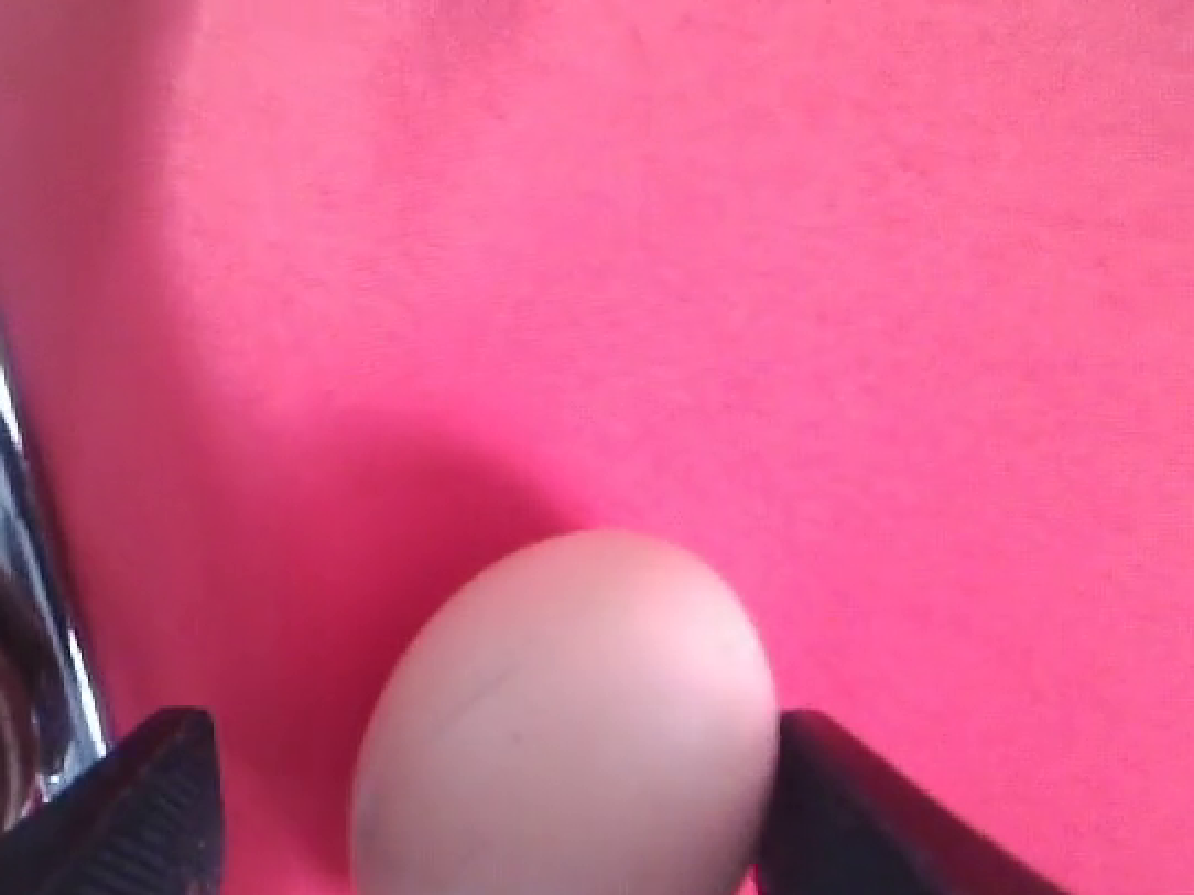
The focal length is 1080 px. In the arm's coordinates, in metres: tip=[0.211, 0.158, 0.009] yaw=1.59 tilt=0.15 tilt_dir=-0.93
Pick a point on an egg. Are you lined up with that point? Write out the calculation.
Egg: pixel (569, 755)
Spot straight below the gripper: (498, 791)
Offset right in the image ≈ 0.007 m
Offset up in the image ≈ 0.017 m
Image right, in the arm's axes = (cos(yaw), sin(yaw)) = (cos(1.59), sin(1.59)) = (-0.019, 1.000)
Image up, in the arm's axes = (-sin(yaw), cos(yaw)) = (-1.000, -0.019)
Move = offset right * image right + offset up * image up = 0.007 * (-0.019, 1.000) + 0.017 * (-1.000, -0.019) = (-0.017, 0.007) m
Target = tip + move = (0.211, 0.158) + (-0.017, 0.007) = (0.194, 0.165) m
Distance to move = sqrt((-0.017)^2 + 0.007^2) = 0.018 m
Lined up (within 0.02 m)? 0.018 < 0.02, so yes
